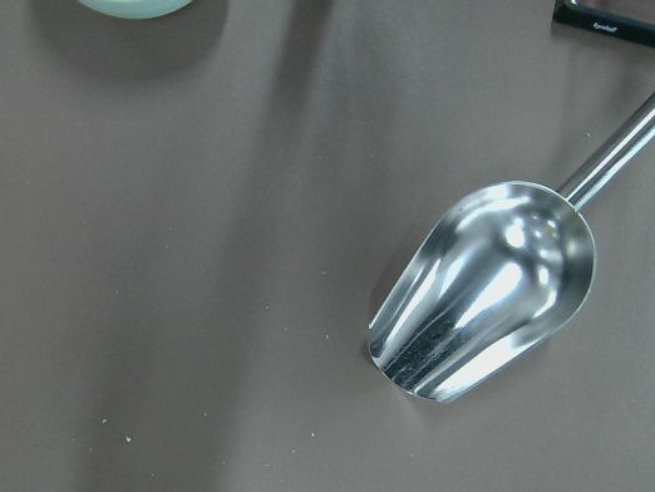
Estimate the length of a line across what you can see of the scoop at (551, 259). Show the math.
Physical size ≈ 8.7 cm
Edges: (500, 183), (581, 303)
Apparent size = √((581 − 500)² + (303 − 183)²) = 145 px
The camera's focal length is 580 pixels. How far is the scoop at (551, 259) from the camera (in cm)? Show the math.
Distance from the camera = focal length × physical size / apparent size = 580 × 8.7 / 145 = 34.8 cm
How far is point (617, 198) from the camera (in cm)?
38.6
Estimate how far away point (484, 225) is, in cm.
35.4
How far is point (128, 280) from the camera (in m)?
0.378
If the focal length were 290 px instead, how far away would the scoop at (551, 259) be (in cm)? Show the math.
Distance from the camera = focal length × physical size / apparent size = 290 × 8.7 / 145 = 17.4 cm
